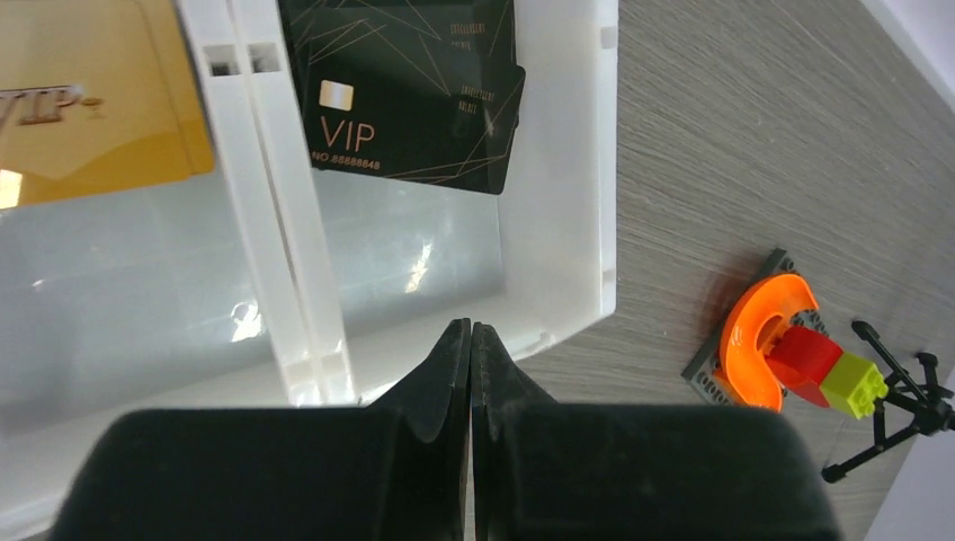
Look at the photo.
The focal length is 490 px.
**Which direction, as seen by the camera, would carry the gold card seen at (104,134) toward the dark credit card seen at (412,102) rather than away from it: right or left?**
Right.

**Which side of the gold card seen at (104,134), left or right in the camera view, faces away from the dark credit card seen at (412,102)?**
Left.

